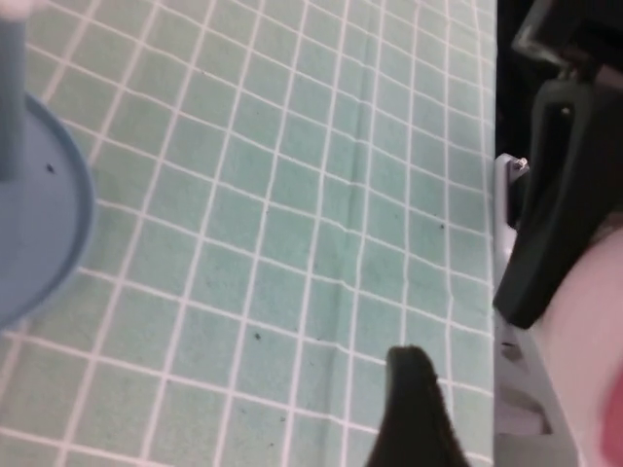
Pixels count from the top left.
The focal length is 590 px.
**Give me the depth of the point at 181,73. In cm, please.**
46.2

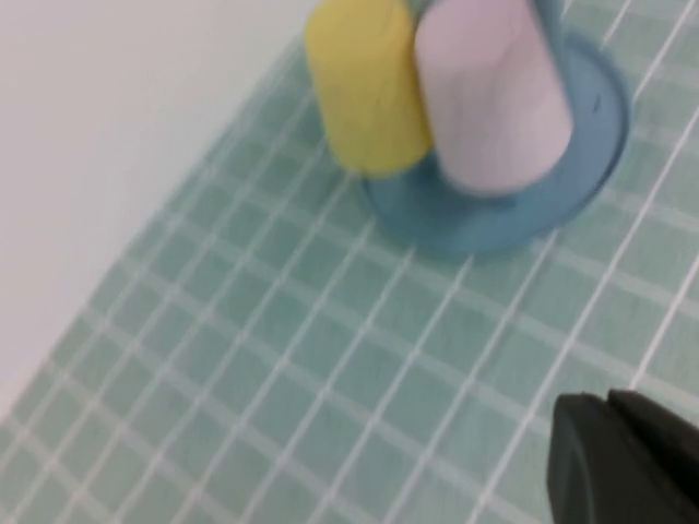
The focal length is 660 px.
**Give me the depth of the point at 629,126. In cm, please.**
42.7

